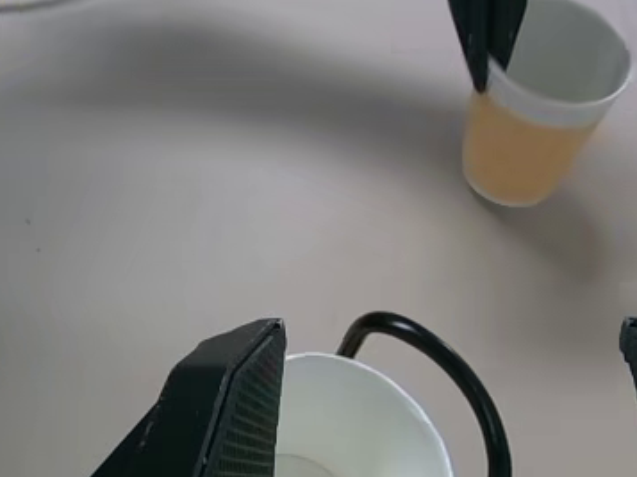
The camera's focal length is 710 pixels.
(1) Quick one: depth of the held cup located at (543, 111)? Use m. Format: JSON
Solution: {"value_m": 0.305}
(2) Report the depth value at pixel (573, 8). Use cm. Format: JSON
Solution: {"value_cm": 33.0}
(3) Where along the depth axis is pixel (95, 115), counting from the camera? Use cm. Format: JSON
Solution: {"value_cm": 35.9}
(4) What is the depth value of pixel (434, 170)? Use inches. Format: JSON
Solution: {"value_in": 14.6}
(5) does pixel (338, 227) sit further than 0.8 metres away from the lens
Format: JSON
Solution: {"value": false}
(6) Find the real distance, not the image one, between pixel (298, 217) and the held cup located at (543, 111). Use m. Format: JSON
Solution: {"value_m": 0.125}
